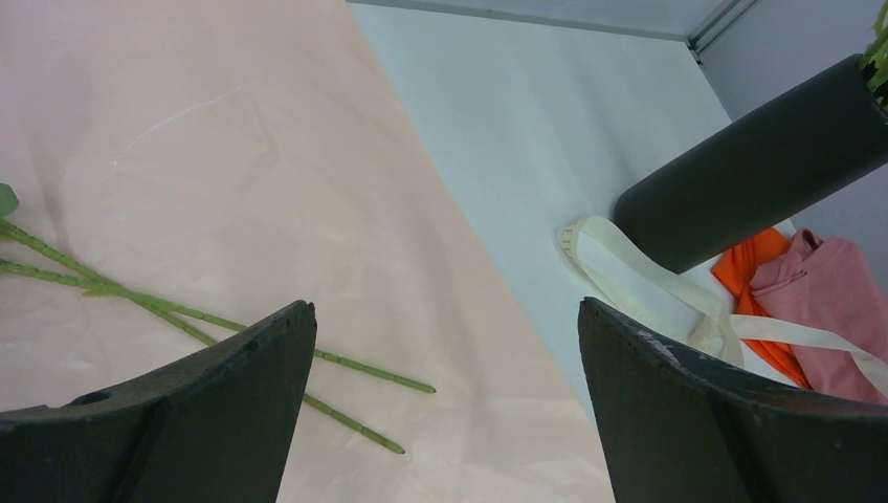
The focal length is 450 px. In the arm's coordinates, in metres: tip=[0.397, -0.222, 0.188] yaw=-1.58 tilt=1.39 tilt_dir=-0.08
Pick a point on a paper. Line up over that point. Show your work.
Paper: at (217, 167)
Going straight down, the gripper lands at: (351, 401)
Gap right in the picture ≈ -0.111 m
Gap up in the picture ≈ 0.151 m
Picture right, in the arm's axes = (cos(yaw), sin(yaw)) = (cos(-1.58), sin(-1.58)) = (-0.009, -1.000)
Picture up, in the arm's axes = (-sin(yaw), cos(yaw)) = (1.000, -0.009)
Move = gap right × picture right + gap up × picture up = -0.111 × (-0.009, -1.000) + 0.151 × (1.000, -0.009) = (0.152, 0.110) m
Goal = tip + move = (0.397, -0.222) + (0.152, 0.110) = (0.549, -0.112) m
Distance to move = √(0.152² + 0.110²) = 0.188 m
Already lined up (within 0.02 m)? 0.188 ≥ 0.02, so no
